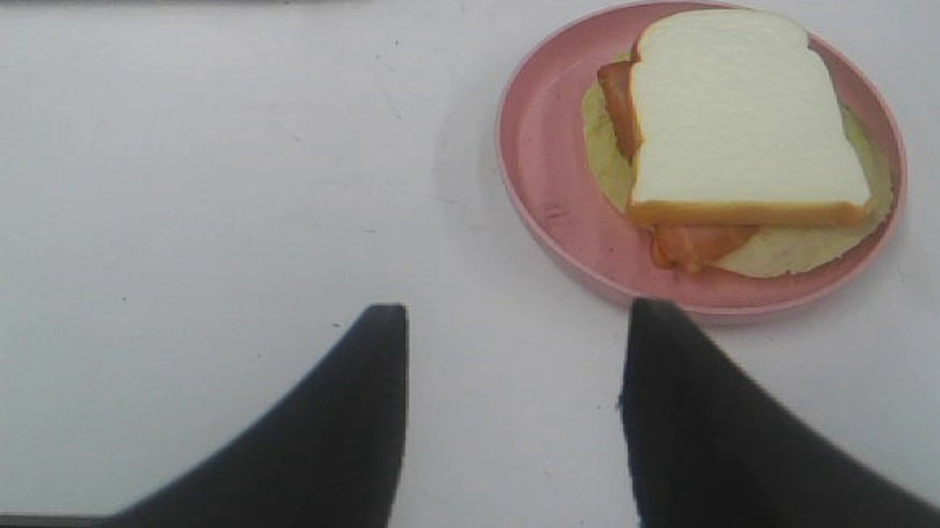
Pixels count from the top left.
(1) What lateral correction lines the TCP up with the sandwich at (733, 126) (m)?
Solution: Right by 0.113 meters.
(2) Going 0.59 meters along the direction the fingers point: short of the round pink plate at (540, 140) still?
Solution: No.
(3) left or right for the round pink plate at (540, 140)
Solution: Right.
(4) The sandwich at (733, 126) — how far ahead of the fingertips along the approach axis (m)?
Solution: Around 0.270 meters.
